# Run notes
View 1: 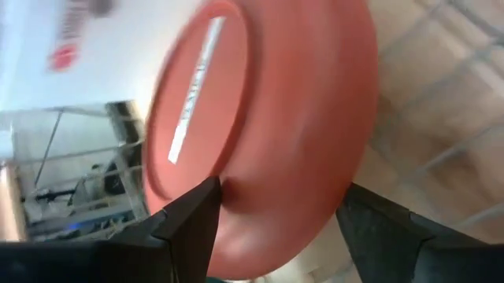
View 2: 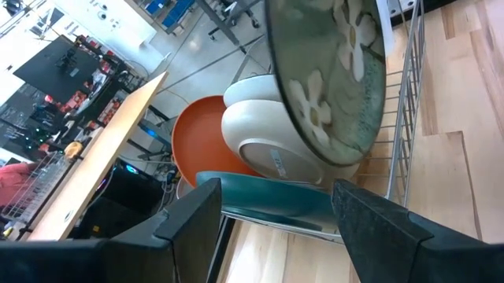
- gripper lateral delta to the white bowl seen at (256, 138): 8 millimeters to the left.
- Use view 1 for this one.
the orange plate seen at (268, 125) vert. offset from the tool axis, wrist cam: 29 millimeters up.
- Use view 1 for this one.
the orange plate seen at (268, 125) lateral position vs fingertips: 5 millimeters to the left.
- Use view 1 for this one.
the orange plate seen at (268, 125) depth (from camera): 96 millimeters.
